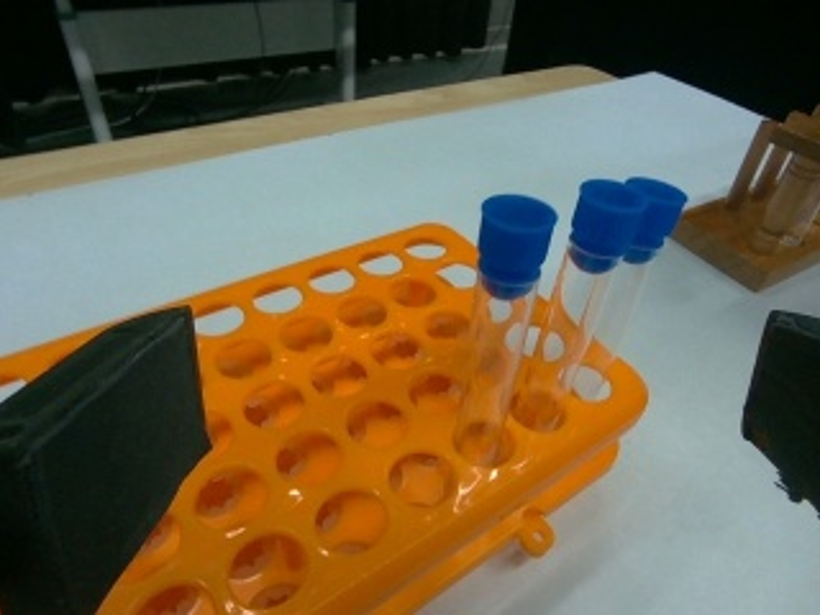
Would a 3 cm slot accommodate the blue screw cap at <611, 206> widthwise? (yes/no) yes
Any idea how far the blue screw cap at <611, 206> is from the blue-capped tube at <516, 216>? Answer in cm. 2.4 cm
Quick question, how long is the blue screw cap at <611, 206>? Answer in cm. 2.2 cm
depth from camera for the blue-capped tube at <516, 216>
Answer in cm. 12.2 cm
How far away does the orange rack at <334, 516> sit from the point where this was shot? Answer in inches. 5.8 in
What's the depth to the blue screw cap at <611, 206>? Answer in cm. 12.9 cm
